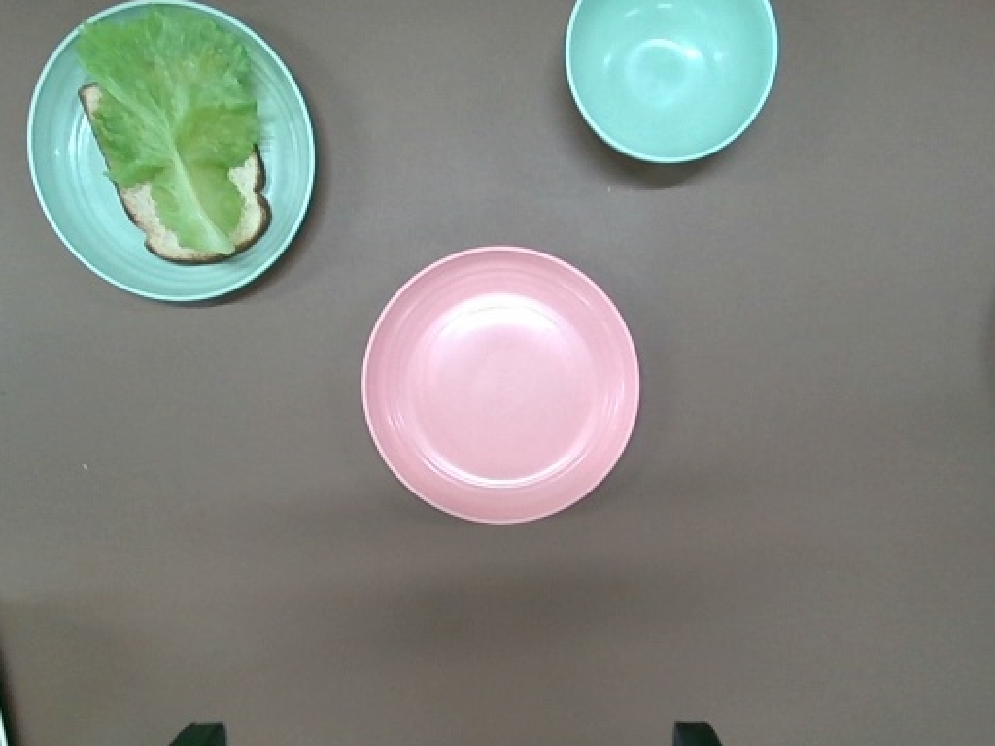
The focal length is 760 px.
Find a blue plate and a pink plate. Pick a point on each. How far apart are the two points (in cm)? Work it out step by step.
Blue plate: pixel (76, 195), depth ≈ 53.3 cm
Pink plate: pixel (500, 360), depth ≈ 55.3 cm
Gap in the image plane ≈ 32.4 cm
Depth gap = 55.3 - 53.3 = 2.0 cm
Straight-line distance = √(gap in the image plane² + depth gap²) = √(32.4² + 2.0²) = 32.5 cm
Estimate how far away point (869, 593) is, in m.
0.578
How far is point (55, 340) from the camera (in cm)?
56.1
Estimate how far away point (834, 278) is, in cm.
54.1
